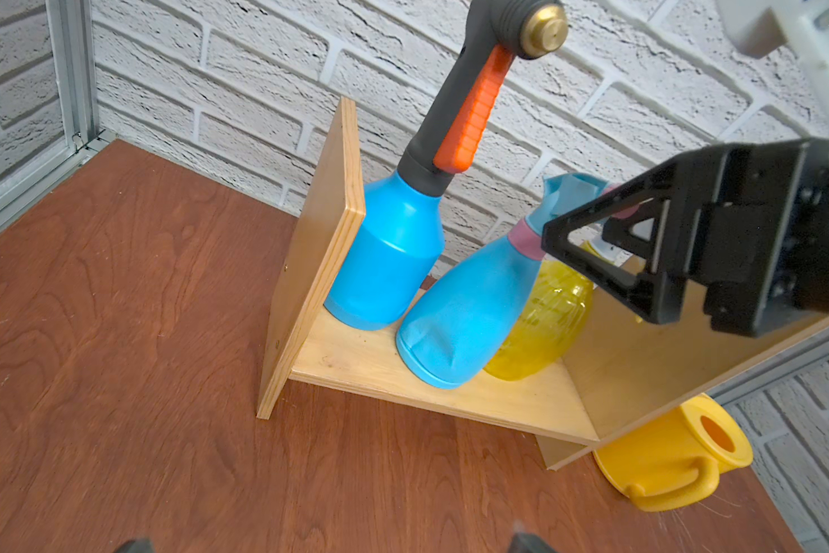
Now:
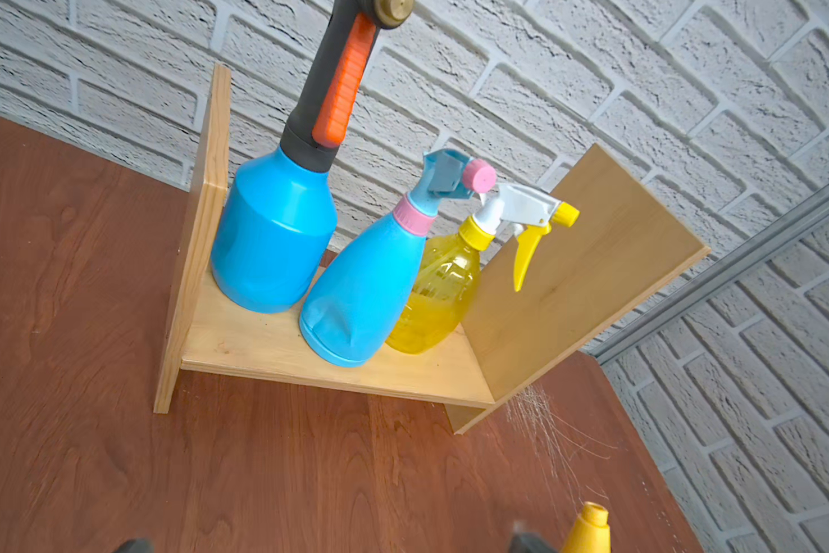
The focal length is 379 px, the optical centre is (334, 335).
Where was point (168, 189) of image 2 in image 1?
[268, 209]
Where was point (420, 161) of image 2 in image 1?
[521, 183]
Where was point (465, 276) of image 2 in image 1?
[577, 303]
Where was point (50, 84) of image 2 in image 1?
[177, 118]
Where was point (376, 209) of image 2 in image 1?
[465, 230]
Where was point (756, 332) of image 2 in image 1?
out of view
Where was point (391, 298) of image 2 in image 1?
[499, 322]
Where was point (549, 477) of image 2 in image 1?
[657, 530]
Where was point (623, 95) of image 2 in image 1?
[764, 109]
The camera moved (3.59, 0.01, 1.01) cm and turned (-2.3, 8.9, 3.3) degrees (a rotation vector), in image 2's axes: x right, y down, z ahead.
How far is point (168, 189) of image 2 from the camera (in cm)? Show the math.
Match in image 1: (268, 209)
Lens distortion: small, but non-square pixels can throw off triangulation
Estimated depth ≈ 51.6 cm
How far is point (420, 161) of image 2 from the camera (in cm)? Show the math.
Match in image 1: (521, 183)
Lens distortion: small, but non-square pixels can throw off triangulation
Estimated depth ≈ 54.6 cm
